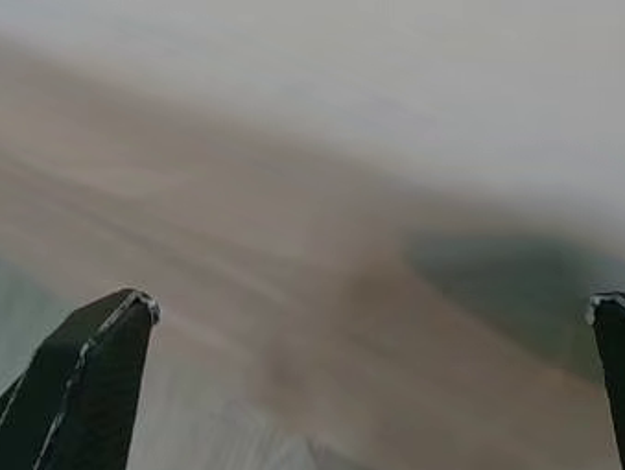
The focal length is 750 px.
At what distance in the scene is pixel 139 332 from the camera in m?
0.105

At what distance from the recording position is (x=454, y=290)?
0.375 feet

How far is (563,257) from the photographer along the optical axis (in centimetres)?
10.4

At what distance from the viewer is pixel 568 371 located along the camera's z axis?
11.4cm
